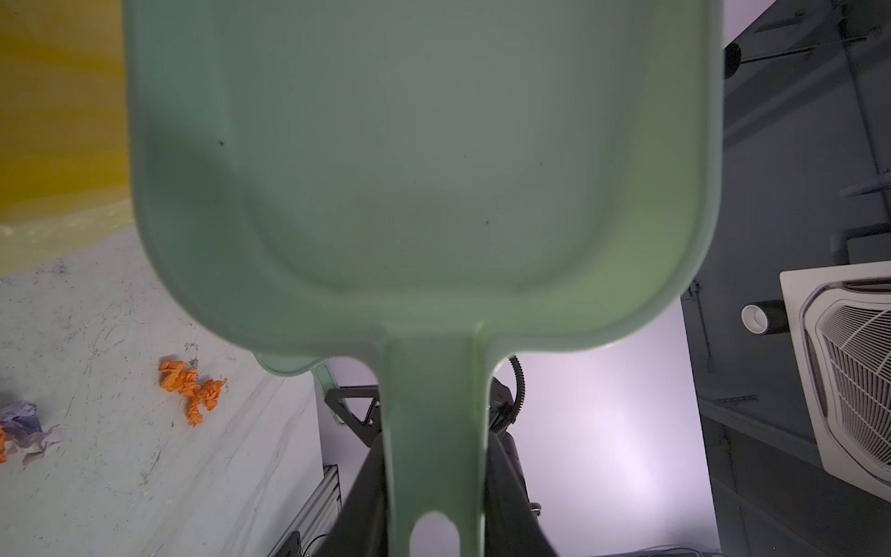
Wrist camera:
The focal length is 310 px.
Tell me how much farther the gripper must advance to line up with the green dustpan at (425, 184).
3.6 centimetres

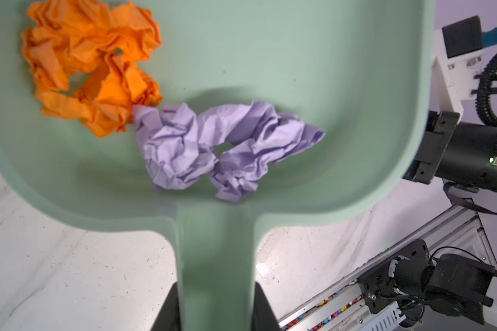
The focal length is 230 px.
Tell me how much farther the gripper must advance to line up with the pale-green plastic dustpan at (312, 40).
4.2 centimetres

